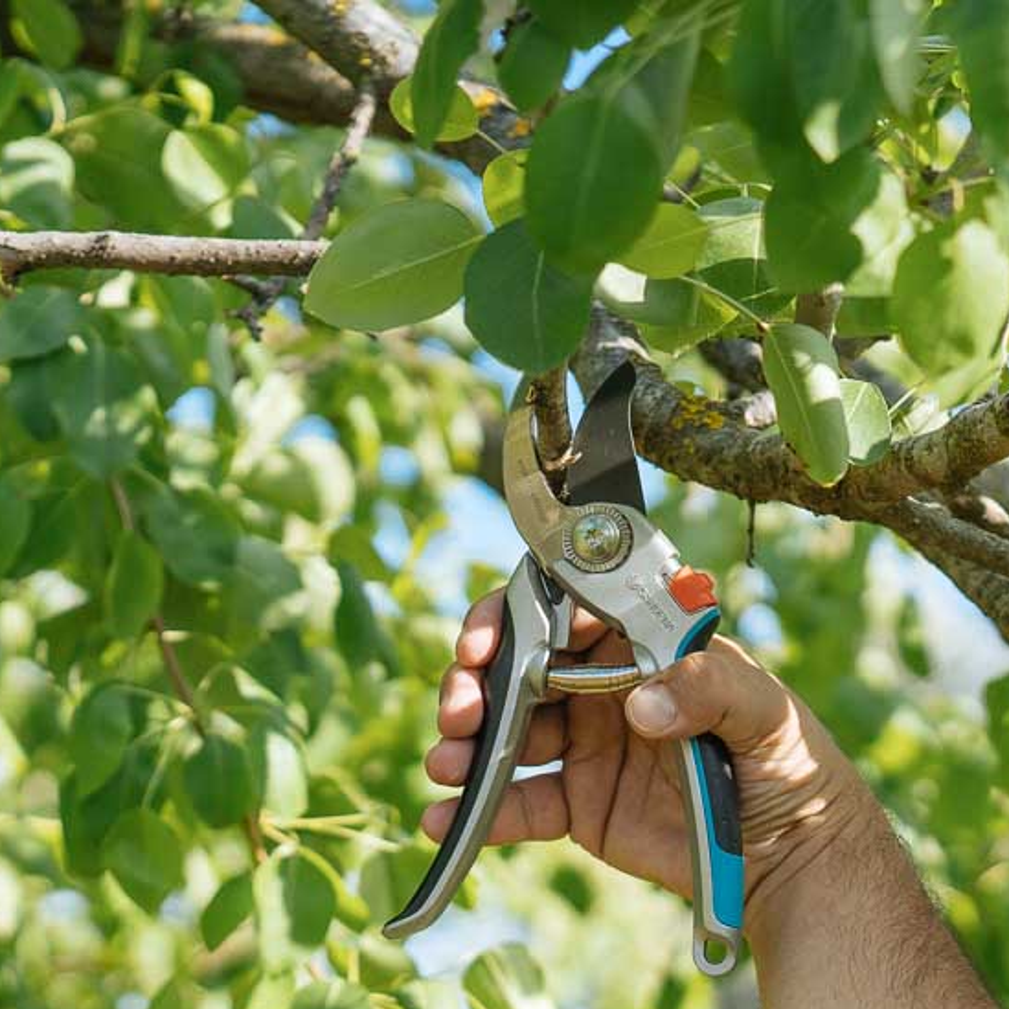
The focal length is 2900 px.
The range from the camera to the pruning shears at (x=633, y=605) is 98.7 cm.
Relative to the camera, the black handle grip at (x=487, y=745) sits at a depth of 100.2 cm.
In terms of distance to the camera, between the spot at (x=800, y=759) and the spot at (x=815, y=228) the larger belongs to the spot at (x=800, y=759).
